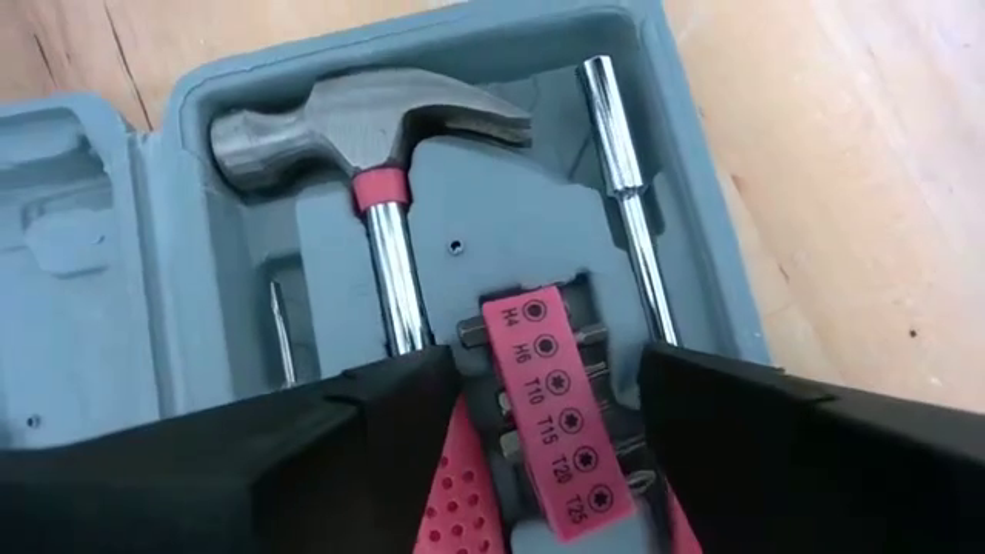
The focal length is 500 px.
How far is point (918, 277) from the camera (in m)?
0.127
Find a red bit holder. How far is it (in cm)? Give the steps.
Position in the image: (554, 407)
Edges: (516, 426), (596, 398)
Size in the image = √((596 - 516)² + (426 - 398)²) = 85 px
Physical size ≈ 1.7 cm
Depth = focal length × physical size / size in the image = 500 × 1.7 / 85 = 10.0 cm
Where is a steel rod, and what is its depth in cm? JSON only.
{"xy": [624, 185], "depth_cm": 11.1}
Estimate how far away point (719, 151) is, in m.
0.132
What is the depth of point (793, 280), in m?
0.127
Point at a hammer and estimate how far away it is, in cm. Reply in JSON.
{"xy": [371, 130], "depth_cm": 11.1}
